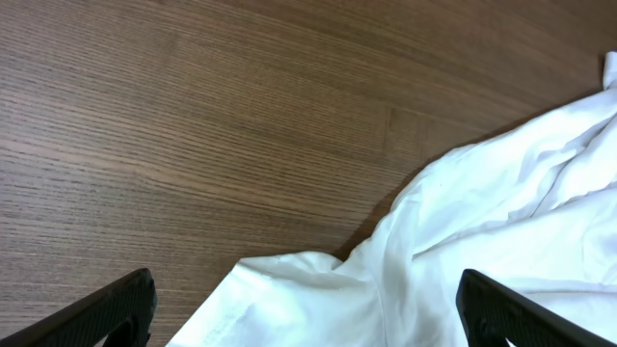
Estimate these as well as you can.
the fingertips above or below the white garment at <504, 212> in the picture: below
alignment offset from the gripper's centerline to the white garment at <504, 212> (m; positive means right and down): (0.17, 0.07)
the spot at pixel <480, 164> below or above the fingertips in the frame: above
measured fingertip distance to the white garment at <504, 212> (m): 0.24
